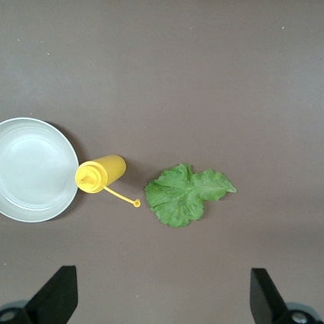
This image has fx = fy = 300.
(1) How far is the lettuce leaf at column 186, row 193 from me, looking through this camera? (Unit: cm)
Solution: 55.6 centimeters, roughly.
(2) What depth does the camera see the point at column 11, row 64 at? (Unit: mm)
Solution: Approximately 574 millimeters.
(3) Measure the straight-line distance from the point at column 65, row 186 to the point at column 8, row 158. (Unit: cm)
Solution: It comes to 12.2 centimeters.
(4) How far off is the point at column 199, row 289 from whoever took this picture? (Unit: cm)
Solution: Roughly 59.1 centimeters from the viewpoint.
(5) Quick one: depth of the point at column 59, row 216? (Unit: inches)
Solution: 23.7 inches.
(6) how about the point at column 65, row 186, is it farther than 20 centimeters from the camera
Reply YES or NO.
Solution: YES
